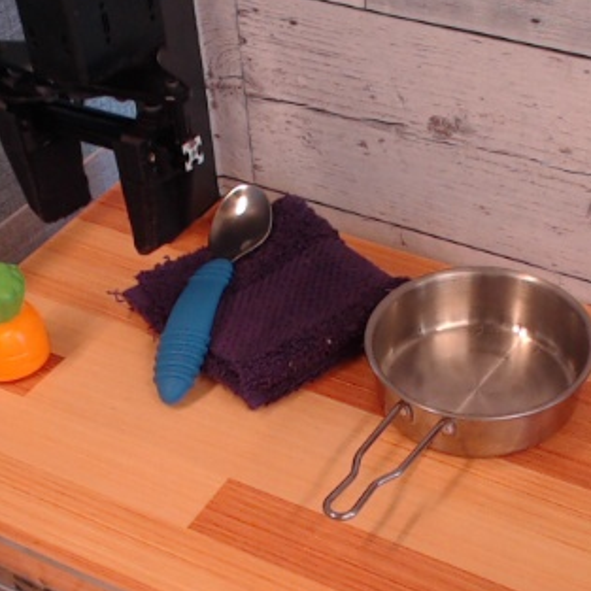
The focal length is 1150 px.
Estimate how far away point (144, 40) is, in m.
0.430
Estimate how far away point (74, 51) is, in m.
0.406
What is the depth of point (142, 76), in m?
0.417
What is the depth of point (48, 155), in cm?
46.1
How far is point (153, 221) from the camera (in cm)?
43.3
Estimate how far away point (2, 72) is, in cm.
45.0
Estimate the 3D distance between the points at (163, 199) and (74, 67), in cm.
5.7
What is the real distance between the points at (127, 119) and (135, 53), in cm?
2.4
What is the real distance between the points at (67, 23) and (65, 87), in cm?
2.5
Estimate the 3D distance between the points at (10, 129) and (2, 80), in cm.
2.2
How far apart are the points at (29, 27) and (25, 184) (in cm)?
7.0
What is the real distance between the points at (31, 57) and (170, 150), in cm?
6.3
